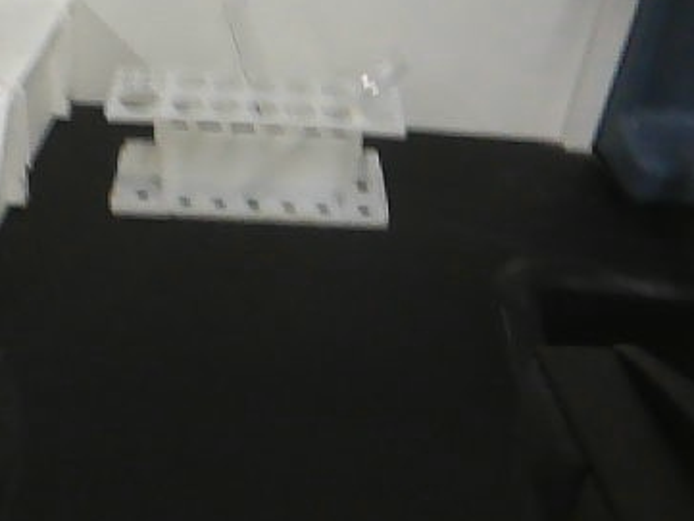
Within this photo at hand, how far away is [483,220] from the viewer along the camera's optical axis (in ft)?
2.547

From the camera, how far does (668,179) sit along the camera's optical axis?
779 millimetres

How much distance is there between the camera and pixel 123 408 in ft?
1.943

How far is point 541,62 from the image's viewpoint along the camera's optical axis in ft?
2.754

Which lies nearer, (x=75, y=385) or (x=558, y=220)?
(x=75, y=385)

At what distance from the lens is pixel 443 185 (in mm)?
809

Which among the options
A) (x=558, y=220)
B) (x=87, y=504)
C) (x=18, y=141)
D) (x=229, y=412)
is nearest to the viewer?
(x=87, y=504)

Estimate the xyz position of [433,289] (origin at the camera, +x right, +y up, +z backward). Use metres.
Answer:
(0.063, -0.020, -0.706)

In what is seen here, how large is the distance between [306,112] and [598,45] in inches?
11.15

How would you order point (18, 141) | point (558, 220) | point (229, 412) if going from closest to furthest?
point (229, 412) → point (18, 141) → point (558, 220)

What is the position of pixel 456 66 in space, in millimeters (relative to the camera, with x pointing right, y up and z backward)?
(98, 172, -842)

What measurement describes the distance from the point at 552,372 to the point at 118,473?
479 millimetres

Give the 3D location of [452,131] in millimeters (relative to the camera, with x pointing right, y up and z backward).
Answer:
(98, 119, -879)

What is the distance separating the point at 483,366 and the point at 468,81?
0.996ft

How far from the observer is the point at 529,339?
675mm

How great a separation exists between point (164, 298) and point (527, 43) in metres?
0.390

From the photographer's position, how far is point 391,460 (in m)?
0.585

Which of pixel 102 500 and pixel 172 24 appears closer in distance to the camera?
pixel 102 500

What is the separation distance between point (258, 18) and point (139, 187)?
18.7 centimetres

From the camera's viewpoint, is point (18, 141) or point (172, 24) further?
point (172, 24)

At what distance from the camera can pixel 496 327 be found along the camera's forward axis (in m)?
0.684

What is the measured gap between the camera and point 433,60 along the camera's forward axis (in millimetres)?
838
